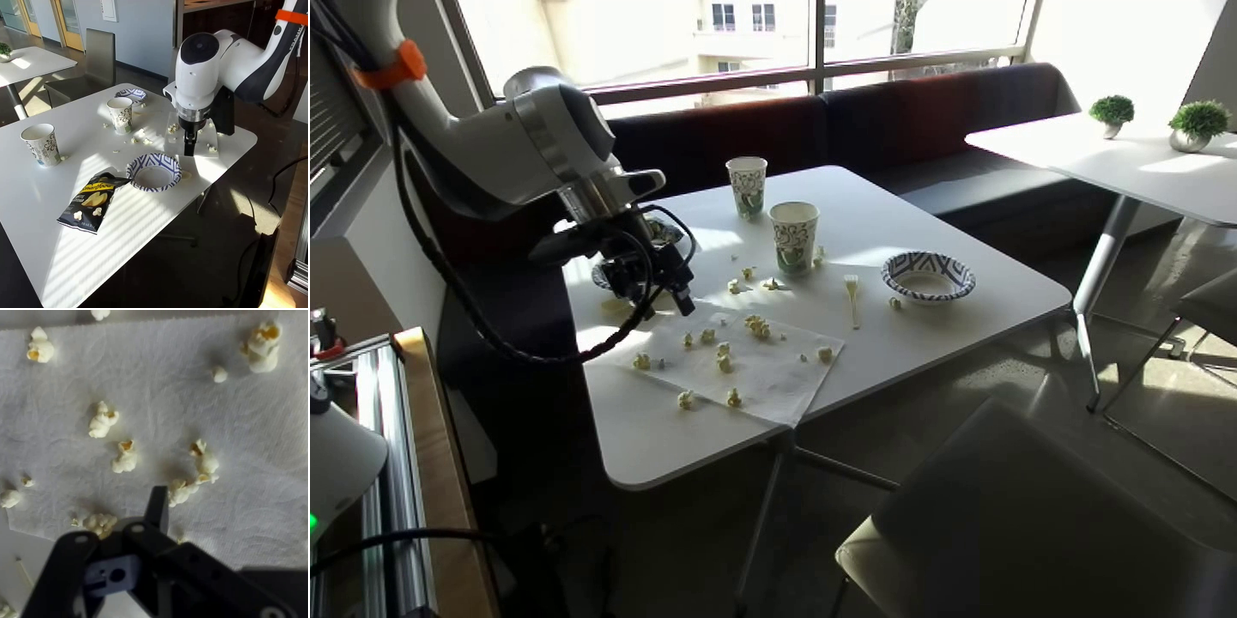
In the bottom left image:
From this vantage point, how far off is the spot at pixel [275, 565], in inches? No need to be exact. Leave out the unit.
8
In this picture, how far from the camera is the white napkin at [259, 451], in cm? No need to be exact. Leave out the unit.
18
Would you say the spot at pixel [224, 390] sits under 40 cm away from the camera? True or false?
True.
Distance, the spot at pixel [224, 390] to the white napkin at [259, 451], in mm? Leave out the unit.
41
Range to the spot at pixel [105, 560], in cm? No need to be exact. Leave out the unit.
11
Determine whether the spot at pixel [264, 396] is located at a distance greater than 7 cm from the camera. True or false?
True.
